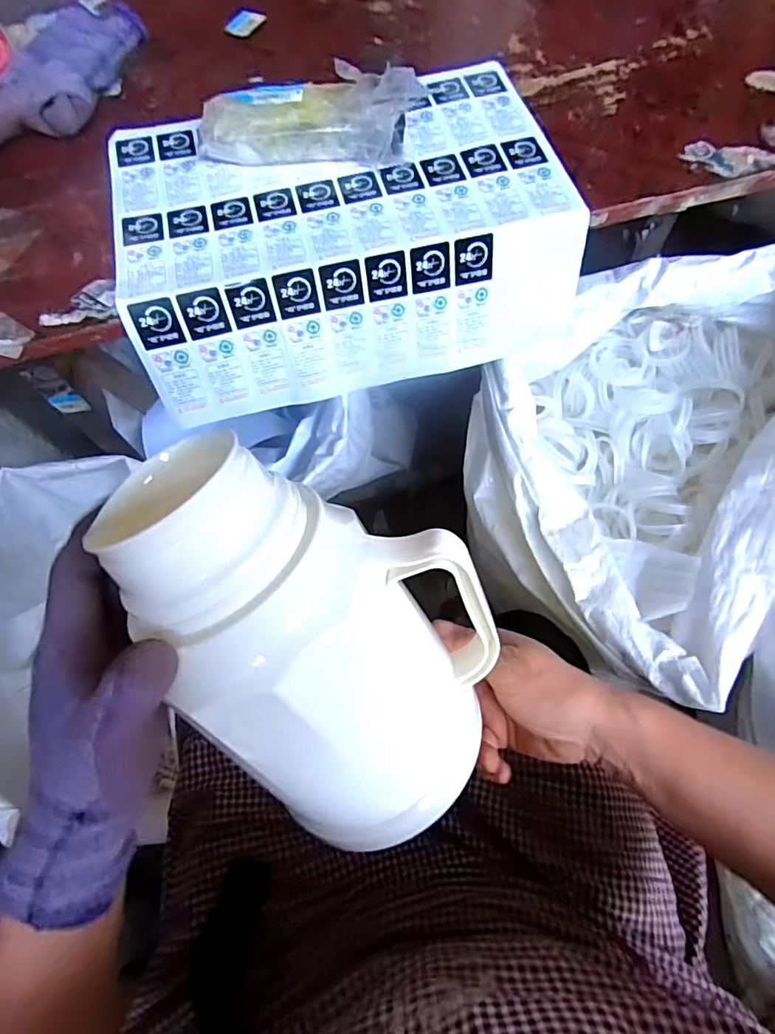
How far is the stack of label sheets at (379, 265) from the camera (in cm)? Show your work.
Edge pixels: (115, 295), (589, 208)
True size ≈ 36.0 cm
Apparent size = √((589 − 115)² + (295 − 208)²) = 482 px
Focal length ≈ 530 px
Distance from the camera = focal length × true size ÷ apparent size = 530 × 36.0 ÷ 482 = 39.6 cm
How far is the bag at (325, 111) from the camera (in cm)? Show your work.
Edge pixels: (207, 101), (420, 104)
True size ≈ 14.2 cm
Apparent size = √((420 − 207)² + (104 − 101)²) = 213 px
Distance from the camera = focal length × true size ÷ apparent size = 530 × 14.2 ÷ 213 = 35.3 cm
